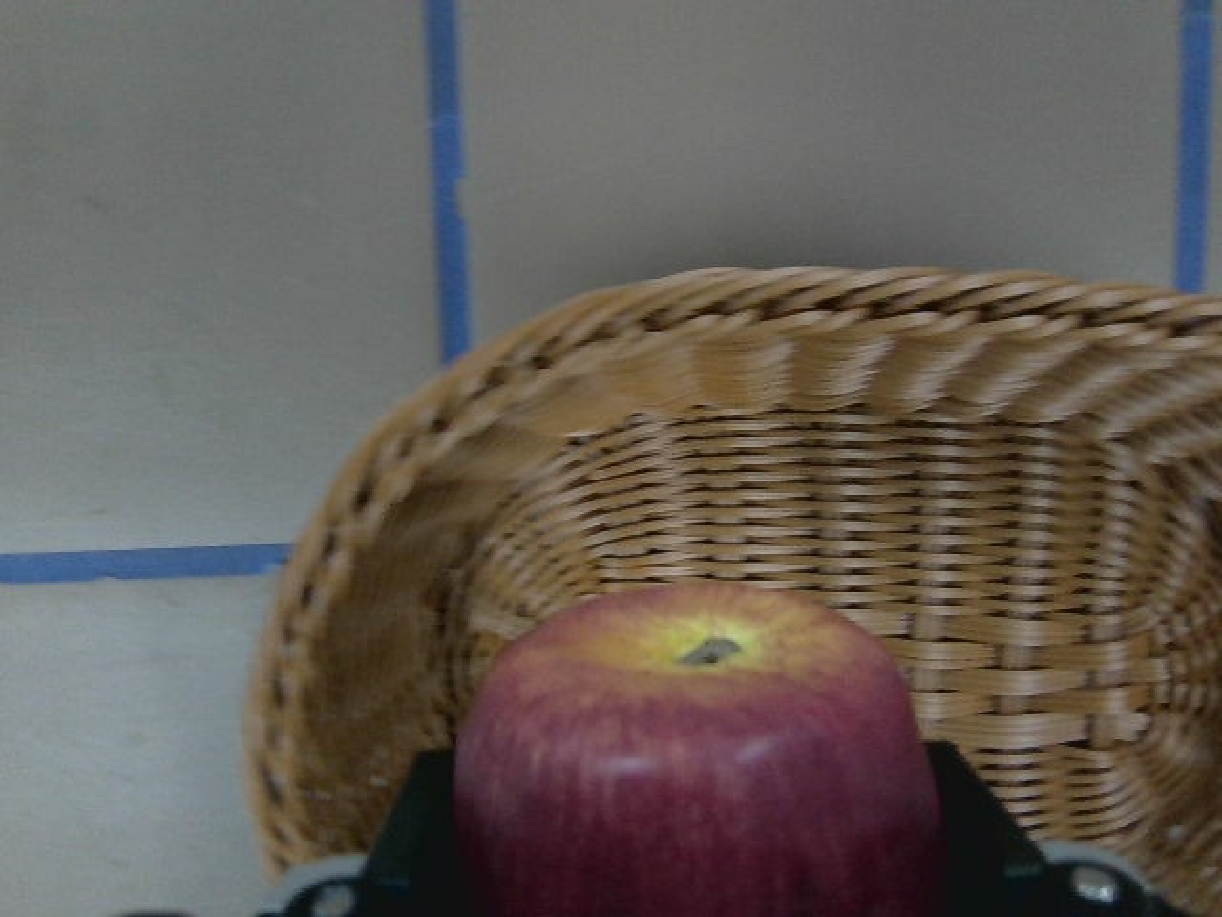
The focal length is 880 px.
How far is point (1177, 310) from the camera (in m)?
0.220
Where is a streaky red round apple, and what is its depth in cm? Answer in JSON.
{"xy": [684, 749], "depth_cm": 11.9}
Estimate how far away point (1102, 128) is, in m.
0.276
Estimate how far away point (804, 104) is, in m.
0.272
